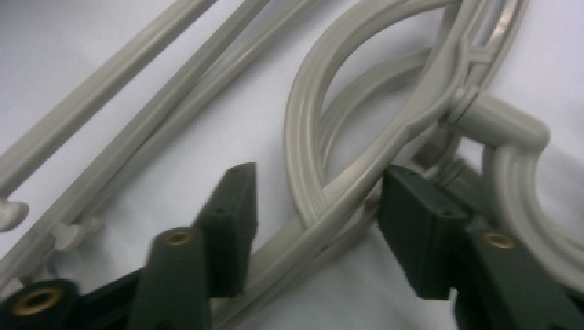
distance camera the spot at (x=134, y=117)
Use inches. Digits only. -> 5
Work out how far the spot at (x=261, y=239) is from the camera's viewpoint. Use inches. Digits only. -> 5
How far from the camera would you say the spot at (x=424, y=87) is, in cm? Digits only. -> 9
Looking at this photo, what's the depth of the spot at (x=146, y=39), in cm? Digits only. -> 11
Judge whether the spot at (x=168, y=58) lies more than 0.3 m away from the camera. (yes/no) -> No.
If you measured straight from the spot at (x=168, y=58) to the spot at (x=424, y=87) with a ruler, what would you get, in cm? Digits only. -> 13
